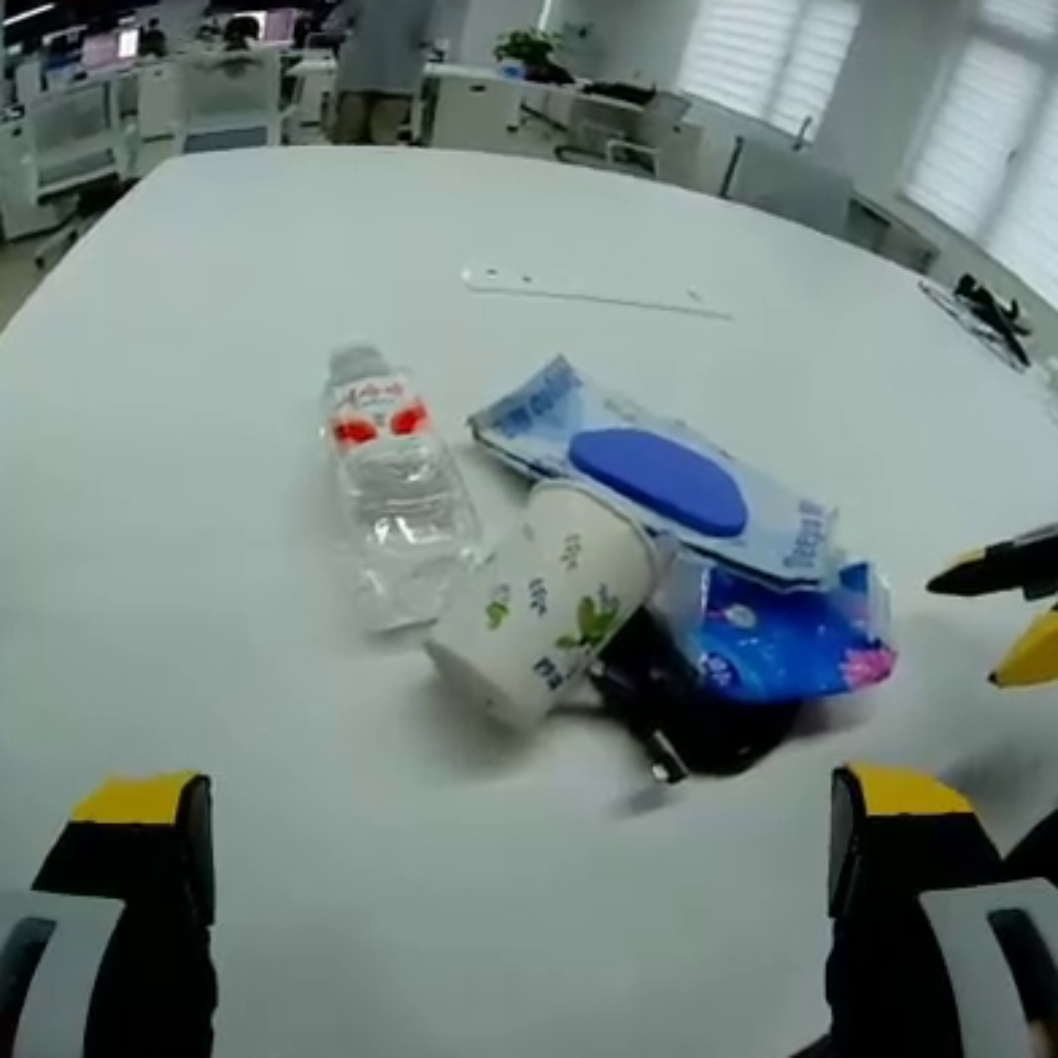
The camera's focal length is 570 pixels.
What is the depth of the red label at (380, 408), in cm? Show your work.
Real size: about 4.2 cm
Edge pixels: (333, 418), (418, 401)
Size in the image = sqrt((418 - 333)^2 + (418 - 401)^2) = 87 px
Depth = focal length * real size / size in the image = 570 * 4.2 / 87 = 27.5 cm
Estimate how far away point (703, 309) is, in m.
0.561
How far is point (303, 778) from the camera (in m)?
0.201
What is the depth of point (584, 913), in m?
0.186
